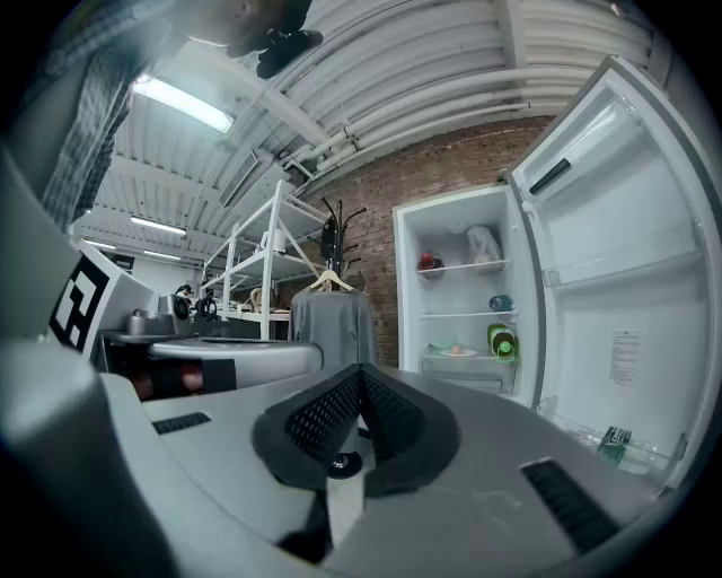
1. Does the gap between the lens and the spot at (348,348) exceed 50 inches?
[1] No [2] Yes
[1] No
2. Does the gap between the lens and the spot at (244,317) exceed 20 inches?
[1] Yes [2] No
[1] Yes
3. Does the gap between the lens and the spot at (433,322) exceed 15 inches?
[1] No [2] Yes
[2] Yes
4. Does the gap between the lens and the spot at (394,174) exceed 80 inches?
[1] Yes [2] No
[2] No
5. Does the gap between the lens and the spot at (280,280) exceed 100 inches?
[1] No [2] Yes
[1] No
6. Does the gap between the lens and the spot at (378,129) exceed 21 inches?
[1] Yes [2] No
[1] Yes
